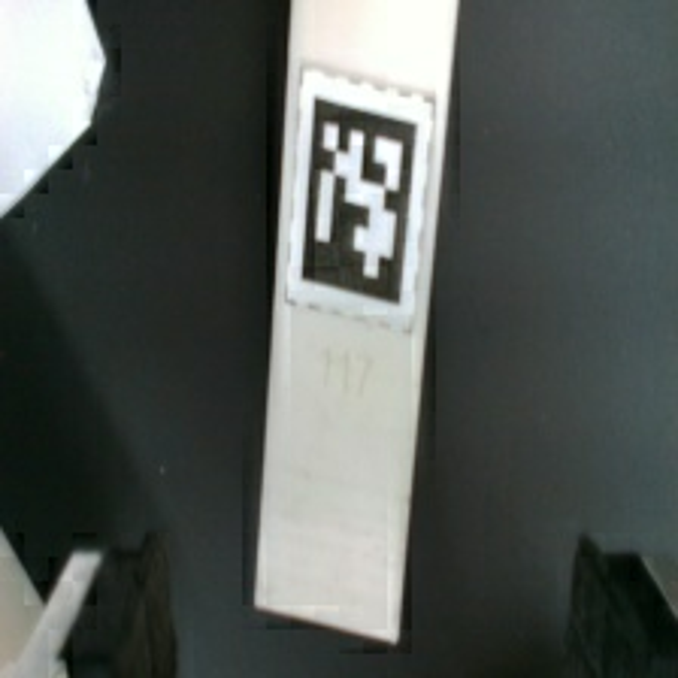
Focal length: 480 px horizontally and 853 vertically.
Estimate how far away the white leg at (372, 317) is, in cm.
9.5
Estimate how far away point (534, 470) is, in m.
0.128
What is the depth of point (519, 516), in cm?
12.9
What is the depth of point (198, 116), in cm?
12.1
